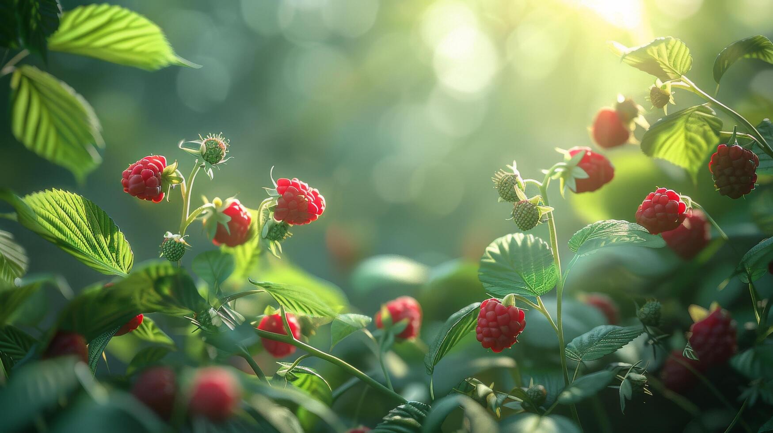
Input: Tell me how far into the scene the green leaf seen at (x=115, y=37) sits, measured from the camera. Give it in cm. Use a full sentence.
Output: In camera coordinates, the green leaf seen at (x=115, y=37) has a depth of 20.5 cm.
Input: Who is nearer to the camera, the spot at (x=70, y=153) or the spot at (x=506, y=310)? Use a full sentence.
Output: Of the spot at (x=70, y=153) and the spot at (x=506, y=310), the camera is closer to the spot at (x=70, y=153).
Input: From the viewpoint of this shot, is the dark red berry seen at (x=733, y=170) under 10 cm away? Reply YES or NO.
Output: NO
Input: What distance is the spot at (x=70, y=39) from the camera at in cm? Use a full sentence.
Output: In this image, the depth of the spot at (x=70, y=39) is roughly 19.9 cm.
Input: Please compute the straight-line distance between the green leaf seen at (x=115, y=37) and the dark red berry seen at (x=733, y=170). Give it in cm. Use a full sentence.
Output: Measured in 3D, the distance from the green leaf seen at (x=115, y=37) to the dark red berry seen at (x=733, y=170) is 22.8 cm.
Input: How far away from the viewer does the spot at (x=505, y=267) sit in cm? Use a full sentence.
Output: By my estimate, the spot at (x=505, y=267) is 23.0 cm from the camera.
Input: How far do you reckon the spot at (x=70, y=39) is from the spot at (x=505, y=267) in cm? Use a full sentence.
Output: The estimated distance from the spot at (x=505, y=267) to the spot at (x=70, y=39) is 17.7 cm.
